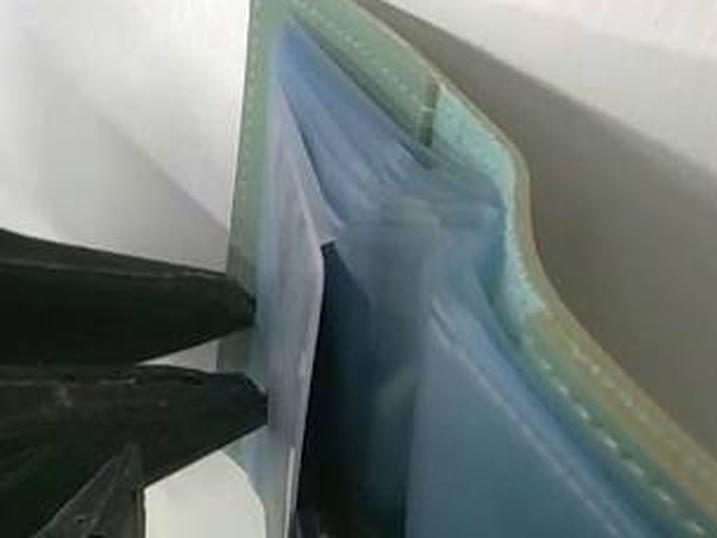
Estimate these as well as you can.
Estimate the distance from the camera to pixel (x=64, y=445). Round it. Use a full sentence.
The distance from the camera to pixel (x=64, y=445) is 0.15 meters.
Where along the depth axis is pixel (x=546, y=34), counting from the camera? Round it. Use a full sentence.
Pixel (x=546, y=34) sits 0.12 meters from the camera.
Using depth, how far is pixel (x=410, y=102) from pixel (x=172, y=205)? Round it. Use a full sentence.
Pixel (x=410, y=102) and pixel (x=172, y=205) sit about 0.08 meters from each other.
Does pixel (x=222, y=398) appear deeper in the image than pixel (x=85, y=132)?
Nope
